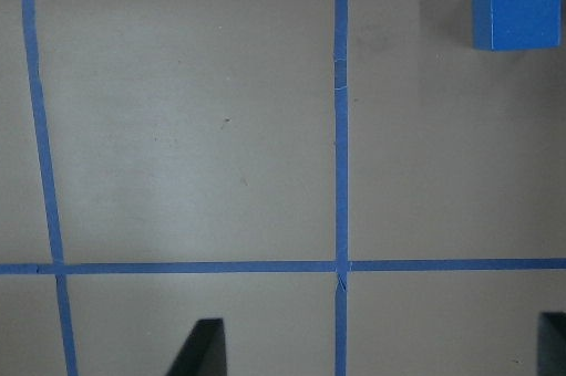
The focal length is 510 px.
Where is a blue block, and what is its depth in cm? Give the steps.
Pixel: (516, 9)
Endpoints: (473, 15), (559, 10)
Span in the image = sqrt((559 - 473)^2 + (15 - 10)^2) = 86 px
Actual span: about 6.2 cm
Depth = focal length * actual span / span in the image = 510 * 6.2 / 86 = 36.8 cm
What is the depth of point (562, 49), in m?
0.41
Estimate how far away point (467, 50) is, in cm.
41.1
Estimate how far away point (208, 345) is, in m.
0.13
